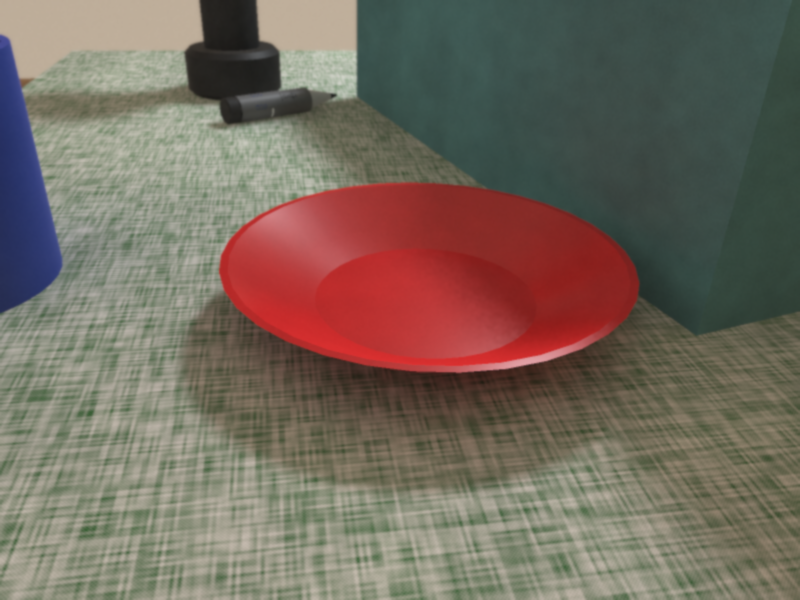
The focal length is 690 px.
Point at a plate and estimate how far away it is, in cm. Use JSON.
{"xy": [428, 277], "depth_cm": 27.9}
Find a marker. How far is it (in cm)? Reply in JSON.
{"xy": [271, 104], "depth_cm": 48.2}
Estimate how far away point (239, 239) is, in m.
0.263
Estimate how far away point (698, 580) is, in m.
0.160
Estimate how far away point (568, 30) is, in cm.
29.3
